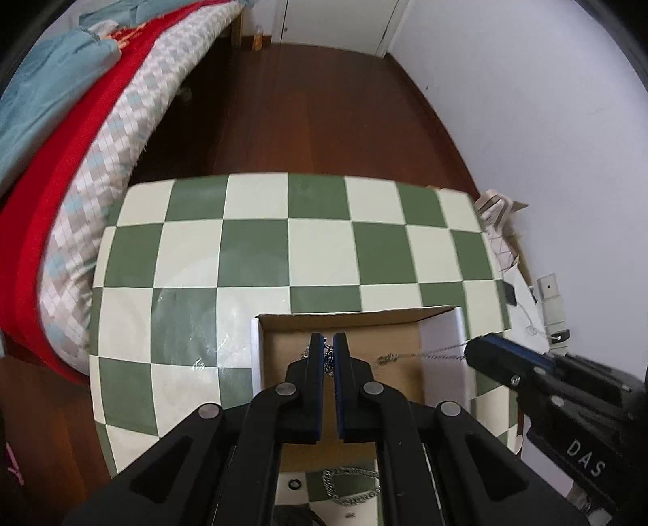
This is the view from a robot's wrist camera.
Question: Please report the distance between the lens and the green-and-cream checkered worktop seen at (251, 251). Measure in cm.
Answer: 25.2

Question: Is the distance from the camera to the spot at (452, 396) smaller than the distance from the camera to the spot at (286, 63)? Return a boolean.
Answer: true

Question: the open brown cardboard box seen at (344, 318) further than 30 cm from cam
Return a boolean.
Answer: false

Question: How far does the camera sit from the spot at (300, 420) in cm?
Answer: 6.6

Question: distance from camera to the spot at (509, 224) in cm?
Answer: 68.9

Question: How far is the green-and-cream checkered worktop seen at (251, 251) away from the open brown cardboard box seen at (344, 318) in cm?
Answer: 12.3

